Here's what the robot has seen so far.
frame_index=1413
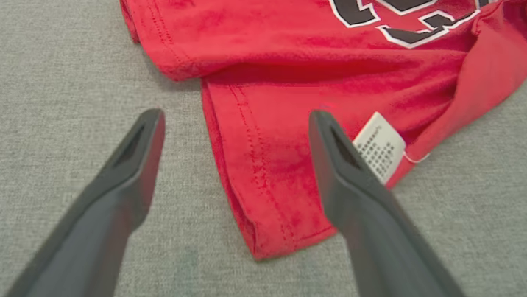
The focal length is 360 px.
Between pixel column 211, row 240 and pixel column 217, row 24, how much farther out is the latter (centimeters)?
6.2

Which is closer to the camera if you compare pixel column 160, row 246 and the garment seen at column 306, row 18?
pixel column 160, row 246

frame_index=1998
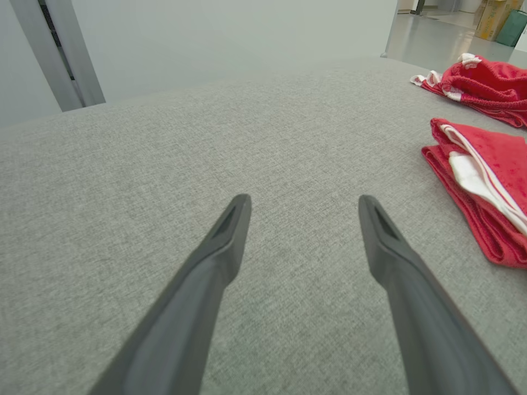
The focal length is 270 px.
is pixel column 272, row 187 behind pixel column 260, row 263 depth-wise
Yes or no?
Yes.

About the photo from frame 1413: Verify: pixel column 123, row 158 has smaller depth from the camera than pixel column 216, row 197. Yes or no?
Yes.

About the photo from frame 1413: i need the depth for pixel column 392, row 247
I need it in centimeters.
7.2

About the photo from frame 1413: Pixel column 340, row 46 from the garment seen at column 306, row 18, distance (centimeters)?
3.4

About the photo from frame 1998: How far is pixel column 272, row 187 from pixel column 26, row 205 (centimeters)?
14.8

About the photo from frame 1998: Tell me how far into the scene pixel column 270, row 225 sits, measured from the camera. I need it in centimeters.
15.8

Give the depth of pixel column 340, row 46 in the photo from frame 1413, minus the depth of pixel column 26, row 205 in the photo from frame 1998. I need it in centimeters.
4.4

